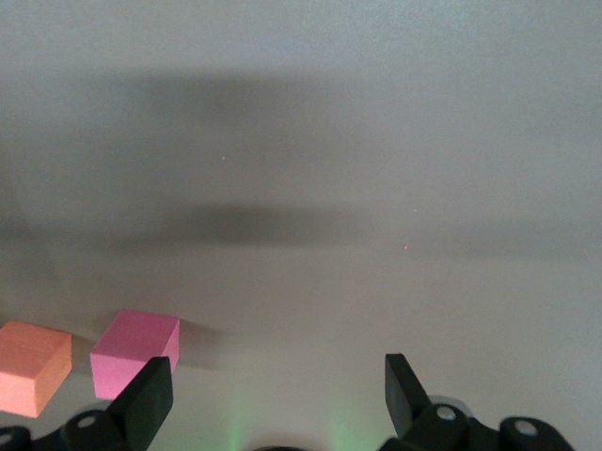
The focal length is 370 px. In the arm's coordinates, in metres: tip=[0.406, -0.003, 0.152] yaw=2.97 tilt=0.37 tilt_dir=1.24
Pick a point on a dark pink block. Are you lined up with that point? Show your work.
Dark pink block: at (138, 335)
Where the gripper would land: (299, 209)
Offset right in the image: about -0.153 m
Offset up in the image: about -0.121 m
Image right, in the arm's axes = (cos(yaw), sin(yaw)) = (cos(2.97), sin(2.97)) = (-0.985, 0.171)
Image up, in the arm's axes = (-sin(yaw), cos(yaw)) = (-0.171, -0.985)
Move = offset right * image right + offset up * image up = -0.153 * (-0.985, 0.171) + (-0.121) * (-0.171, -0.985) = (0.171, 0.093) m
Goal = tip + move = (0.406, -0.003) + (0.171, 0.093) = (0.577, 0.090) m
Distance to move = sqrt(0.171^2 + 0.093^2) = 0.195 m
Lined up (within 0.02 m)? 0.195 >= 0.02, so no
